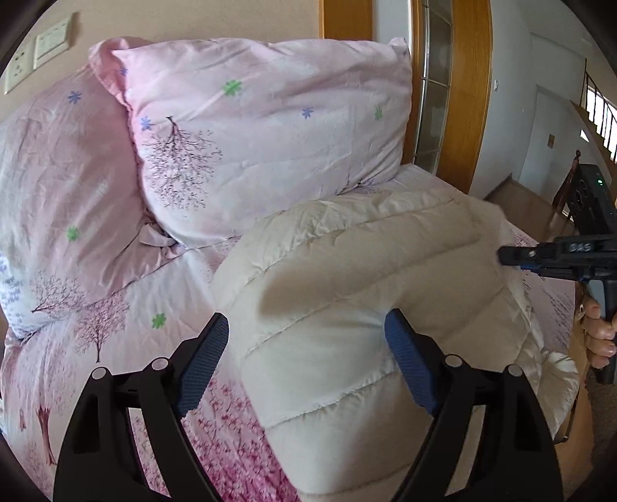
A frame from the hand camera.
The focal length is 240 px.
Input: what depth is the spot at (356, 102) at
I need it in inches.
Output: 12.3in
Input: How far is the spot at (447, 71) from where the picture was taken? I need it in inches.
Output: 41.2in
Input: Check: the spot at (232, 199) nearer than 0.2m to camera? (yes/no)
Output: no
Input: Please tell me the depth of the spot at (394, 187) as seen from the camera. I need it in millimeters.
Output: 514mm
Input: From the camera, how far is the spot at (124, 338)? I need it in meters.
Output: 0.225m
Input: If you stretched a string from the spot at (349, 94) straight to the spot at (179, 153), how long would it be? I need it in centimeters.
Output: 26.1cm
